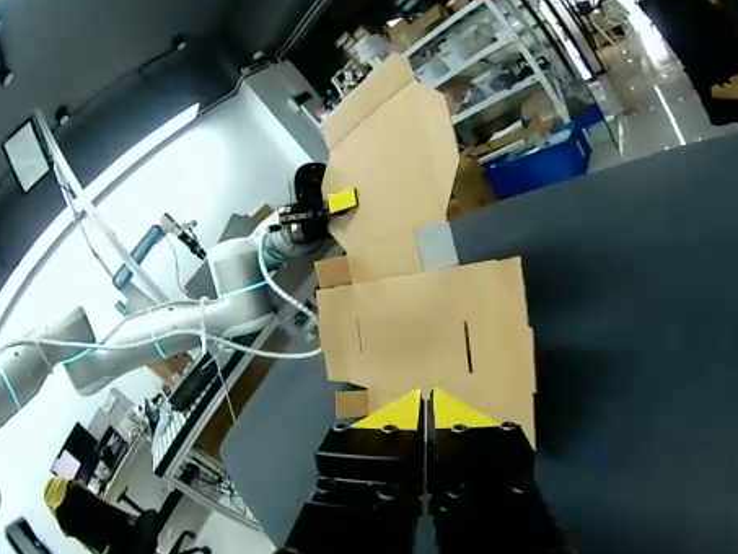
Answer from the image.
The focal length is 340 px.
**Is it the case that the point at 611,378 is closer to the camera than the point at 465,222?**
Yep.

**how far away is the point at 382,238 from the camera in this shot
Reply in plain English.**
From the viewpoint of this photo, the point at 382,238 is 36 centimeters away.

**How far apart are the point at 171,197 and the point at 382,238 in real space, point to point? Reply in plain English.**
From the point at 171,197 to the point at 382,238 it is 339 centimeters.

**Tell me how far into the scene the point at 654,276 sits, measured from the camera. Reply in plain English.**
From the lens, the point at 654,276 is about 25 centimeters away.

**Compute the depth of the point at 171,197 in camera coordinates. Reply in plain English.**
The camera is separated from the point at 171,197 by 298 centimeters.

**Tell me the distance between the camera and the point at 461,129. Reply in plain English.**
In camera coordinates, the point at 461,129 has a depth of 305 centimeters.

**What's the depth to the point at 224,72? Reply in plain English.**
Looking through the camera, the point at 224,72 is about 325 centimeters away.

